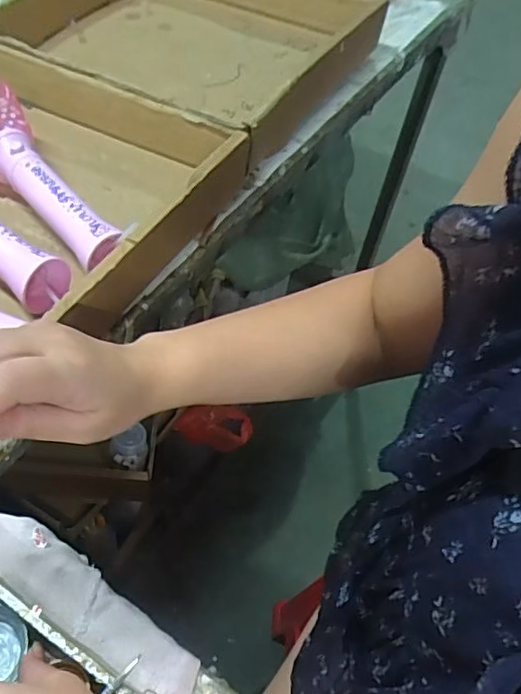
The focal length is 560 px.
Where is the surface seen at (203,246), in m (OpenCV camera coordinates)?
(-0.058, -0.091, 0.569)

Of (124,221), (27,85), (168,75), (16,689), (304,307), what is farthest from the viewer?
(168,75)

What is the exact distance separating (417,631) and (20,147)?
20.35 inches

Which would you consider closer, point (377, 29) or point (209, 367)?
point (209, 367)

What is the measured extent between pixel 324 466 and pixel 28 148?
88.5cm

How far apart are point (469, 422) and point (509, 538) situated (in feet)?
0.18

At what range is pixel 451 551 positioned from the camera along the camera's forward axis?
272 mm

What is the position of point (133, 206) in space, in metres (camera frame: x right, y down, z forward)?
(-0.130, -0.135, 0.591)

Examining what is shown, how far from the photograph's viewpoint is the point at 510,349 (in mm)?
230

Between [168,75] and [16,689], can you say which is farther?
[168,75]

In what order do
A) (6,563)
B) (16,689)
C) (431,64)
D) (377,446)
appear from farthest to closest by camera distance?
(377,446) > (431,64) > (6,563) > (16,689)

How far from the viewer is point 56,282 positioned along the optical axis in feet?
1.58

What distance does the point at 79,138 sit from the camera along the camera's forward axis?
66.1cm

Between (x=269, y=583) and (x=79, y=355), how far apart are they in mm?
905

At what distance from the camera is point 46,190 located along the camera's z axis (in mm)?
516

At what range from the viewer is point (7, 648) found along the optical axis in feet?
0.96

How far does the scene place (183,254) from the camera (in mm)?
558

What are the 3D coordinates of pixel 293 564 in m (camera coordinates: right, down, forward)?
(0.067, 0.444, 1.091)

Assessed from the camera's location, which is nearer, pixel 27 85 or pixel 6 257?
pixel 6 257

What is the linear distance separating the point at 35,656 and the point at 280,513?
913 millimetres

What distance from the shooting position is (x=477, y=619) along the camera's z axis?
0.825 ft

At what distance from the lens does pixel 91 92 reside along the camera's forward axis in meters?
0.65

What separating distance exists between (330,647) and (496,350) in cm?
32.5
